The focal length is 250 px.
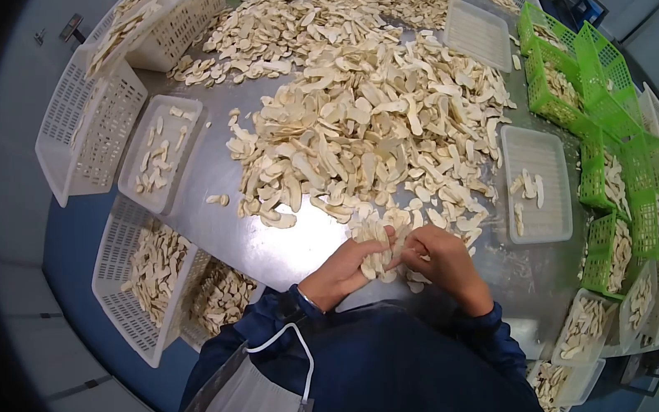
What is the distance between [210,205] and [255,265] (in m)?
0.15

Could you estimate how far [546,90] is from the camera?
1.282ft

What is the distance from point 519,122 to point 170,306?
3.432ft

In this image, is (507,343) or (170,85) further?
(170,85)

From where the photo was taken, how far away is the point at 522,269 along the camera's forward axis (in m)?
0.42

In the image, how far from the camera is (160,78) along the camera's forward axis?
56.3cm

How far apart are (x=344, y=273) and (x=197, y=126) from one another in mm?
456

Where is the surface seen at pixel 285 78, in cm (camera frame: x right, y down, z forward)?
(-11.0, -28.7, 52.6)

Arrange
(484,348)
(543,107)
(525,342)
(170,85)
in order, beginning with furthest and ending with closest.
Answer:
(170,85)
(543,107)
(525,342)
(484,348)

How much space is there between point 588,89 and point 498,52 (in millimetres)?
300

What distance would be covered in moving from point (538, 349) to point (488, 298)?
0.34 metres

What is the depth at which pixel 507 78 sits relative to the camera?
0.50m

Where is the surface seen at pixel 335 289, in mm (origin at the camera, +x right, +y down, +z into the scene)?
(6, 124, 365)

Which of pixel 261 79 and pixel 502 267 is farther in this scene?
pixel 261 79

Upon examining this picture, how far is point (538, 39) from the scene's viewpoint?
405 millimetres

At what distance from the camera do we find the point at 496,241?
0.43m

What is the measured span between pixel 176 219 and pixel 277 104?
1.087 feet

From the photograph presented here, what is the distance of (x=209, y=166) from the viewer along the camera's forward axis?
50.2 cm

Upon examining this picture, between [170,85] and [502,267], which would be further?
[170,85]

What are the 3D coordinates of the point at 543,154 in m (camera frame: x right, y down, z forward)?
(0.513, -0.118, 0.444)

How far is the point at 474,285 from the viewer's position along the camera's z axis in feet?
1.00

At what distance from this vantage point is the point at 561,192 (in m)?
0.42

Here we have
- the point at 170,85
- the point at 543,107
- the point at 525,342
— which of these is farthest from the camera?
the point at 170,85
